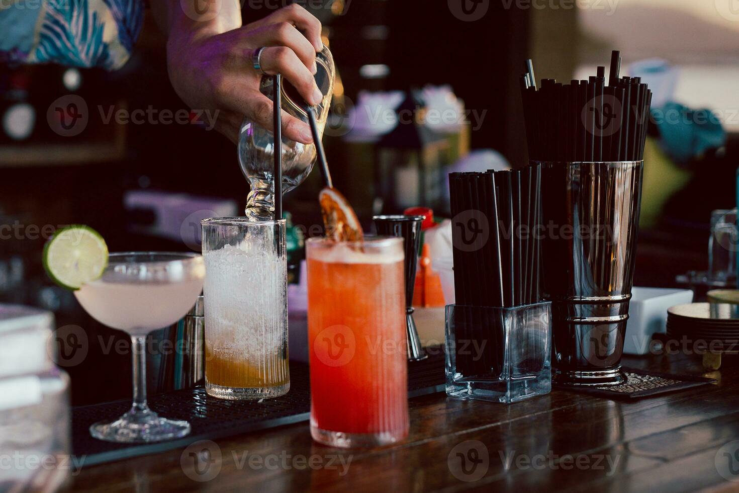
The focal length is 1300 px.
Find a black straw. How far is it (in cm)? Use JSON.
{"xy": [277, 145], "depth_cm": 98.4}
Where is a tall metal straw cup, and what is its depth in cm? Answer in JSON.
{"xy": [590, 265], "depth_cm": 101.7}
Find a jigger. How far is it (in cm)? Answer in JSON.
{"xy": [409, 270], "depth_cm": 109.0}
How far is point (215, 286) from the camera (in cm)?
97.8
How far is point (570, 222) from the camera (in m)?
1.019
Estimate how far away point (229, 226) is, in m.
0.972
